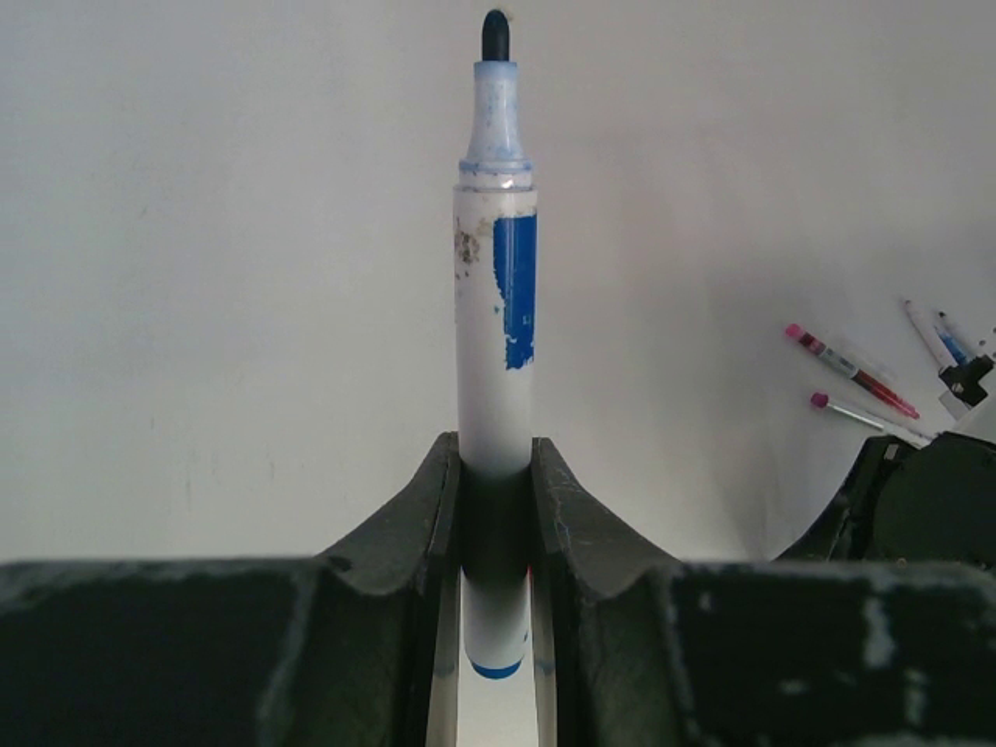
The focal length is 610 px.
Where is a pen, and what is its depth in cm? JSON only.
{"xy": [794, 330], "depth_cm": 45.1}
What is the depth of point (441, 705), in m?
0.073
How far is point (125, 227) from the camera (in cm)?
39.8
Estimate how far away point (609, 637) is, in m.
0.046
